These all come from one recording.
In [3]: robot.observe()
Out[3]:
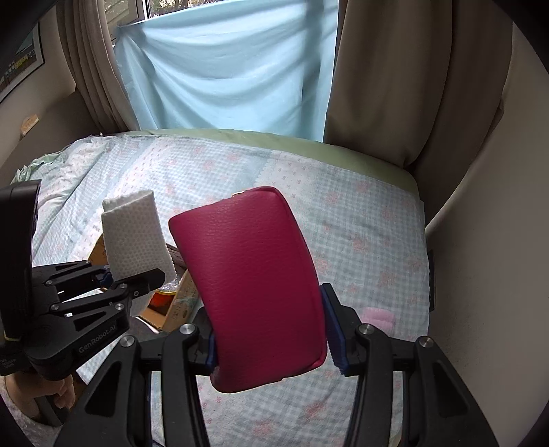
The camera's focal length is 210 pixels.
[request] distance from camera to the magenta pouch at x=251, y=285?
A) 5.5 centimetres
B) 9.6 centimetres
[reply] B
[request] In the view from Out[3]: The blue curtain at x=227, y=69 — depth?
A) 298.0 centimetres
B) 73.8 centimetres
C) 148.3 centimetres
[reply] B
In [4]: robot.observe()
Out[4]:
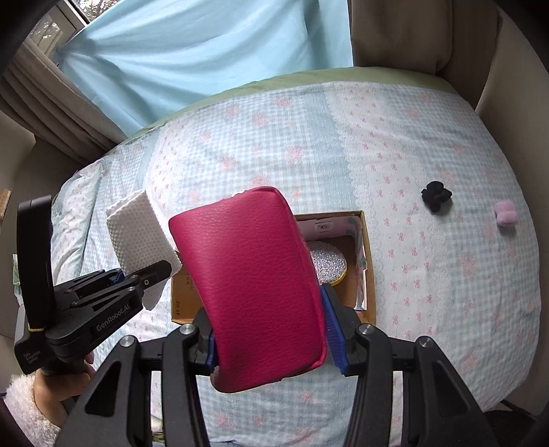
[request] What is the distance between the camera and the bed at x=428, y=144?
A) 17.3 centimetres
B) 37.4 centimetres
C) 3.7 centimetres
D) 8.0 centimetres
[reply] B
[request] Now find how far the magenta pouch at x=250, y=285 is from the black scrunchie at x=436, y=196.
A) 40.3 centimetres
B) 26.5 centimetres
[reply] A
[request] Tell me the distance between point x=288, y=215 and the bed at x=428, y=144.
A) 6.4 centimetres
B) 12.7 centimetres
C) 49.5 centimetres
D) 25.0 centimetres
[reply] C
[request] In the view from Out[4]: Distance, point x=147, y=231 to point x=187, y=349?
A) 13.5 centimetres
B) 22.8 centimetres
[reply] A
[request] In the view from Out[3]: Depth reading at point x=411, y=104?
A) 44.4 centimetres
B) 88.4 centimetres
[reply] A
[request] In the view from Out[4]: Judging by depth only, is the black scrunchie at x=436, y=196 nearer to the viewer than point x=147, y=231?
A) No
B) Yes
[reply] A
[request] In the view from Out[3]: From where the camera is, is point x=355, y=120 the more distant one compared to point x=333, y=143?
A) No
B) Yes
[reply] A
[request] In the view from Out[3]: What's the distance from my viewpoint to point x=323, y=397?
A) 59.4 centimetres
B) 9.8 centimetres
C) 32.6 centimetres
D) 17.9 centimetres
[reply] C
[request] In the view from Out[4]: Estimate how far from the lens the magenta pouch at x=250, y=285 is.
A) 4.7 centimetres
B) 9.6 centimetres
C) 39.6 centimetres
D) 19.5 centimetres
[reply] B
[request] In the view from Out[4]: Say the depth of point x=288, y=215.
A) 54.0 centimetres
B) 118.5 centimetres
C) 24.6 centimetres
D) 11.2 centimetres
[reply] D
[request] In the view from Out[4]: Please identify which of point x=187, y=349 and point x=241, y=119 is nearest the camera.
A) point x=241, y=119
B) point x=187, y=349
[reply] B
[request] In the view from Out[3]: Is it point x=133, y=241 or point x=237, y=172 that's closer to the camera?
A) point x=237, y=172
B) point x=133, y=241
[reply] B
